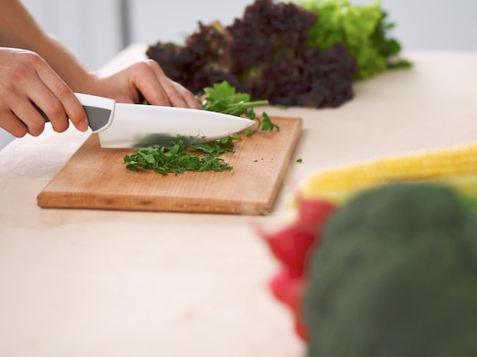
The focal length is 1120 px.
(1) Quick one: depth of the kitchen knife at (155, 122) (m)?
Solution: The photo places the kitchen knife at (155, 122) at a depth of 1.58 m.
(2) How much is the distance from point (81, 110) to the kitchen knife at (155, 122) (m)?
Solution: The 3D distance between point (81, 110) and the kitchen knife at (155, 122) comes to 0.10 m.
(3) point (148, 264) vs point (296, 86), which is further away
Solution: As for point (148, 264) and point (296, 86), the farther away is point (296, 86).
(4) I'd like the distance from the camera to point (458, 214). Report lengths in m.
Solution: In this image, the depth of point (458, 214) is roughly 1.00 m.
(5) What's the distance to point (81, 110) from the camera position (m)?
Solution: Looking through the camera, point (81, 110) is about 1.56 m away.
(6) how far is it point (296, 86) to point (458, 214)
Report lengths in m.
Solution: Straight-line distance, point (296, 86) to point (458, 214): 0.91 m.
